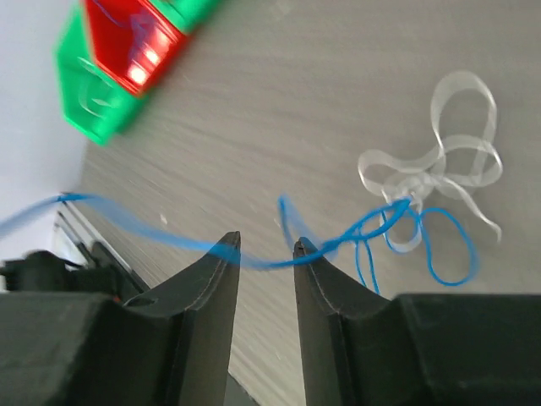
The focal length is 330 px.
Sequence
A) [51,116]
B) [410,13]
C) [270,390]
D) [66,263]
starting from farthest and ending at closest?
[51,116] → [66,263] → [270,390] → [410,13]

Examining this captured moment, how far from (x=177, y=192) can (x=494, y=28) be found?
0.360 metres

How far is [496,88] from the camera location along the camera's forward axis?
0.682 feet

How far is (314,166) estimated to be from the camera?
0.295m

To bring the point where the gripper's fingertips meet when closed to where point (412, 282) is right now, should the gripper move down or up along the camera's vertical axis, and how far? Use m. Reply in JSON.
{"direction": "down", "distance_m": 0.039}

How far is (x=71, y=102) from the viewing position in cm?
51.6

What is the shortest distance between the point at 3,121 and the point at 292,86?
585mm

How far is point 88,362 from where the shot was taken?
3.4 centimetres

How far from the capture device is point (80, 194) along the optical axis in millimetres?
649

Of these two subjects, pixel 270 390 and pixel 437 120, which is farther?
pixel 270 390

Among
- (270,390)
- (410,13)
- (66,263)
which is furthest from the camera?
(66,263)

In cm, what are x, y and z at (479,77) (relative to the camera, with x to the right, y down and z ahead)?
(13.6, -8.2, 21.4)

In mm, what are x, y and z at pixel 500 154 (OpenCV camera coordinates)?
(143, -30, 205)

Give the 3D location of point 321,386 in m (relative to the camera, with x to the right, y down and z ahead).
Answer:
(0.011, 0.041, 0.073)

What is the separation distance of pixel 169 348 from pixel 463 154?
22.6 cm

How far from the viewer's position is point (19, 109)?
0.608 m

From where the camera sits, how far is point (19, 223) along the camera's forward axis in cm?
67.6

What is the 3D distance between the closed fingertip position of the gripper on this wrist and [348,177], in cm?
14.5

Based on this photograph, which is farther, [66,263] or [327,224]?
[66,263]

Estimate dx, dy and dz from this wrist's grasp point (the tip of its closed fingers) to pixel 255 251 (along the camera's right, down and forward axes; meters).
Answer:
(-0.013, 0.031, 0.186)

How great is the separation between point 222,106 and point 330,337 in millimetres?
356

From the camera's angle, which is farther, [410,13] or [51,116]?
[51,116]

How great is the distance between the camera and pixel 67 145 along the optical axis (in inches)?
26.94

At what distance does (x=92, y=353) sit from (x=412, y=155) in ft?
0.799

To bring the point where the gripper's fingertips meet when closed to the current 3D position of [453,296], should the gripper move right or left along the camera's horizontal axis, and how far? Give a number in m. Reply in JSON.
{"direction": "right", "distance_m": 0.022}

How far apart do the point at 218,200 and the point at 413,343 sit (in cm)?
35.2

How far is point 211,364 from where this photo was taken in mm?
84
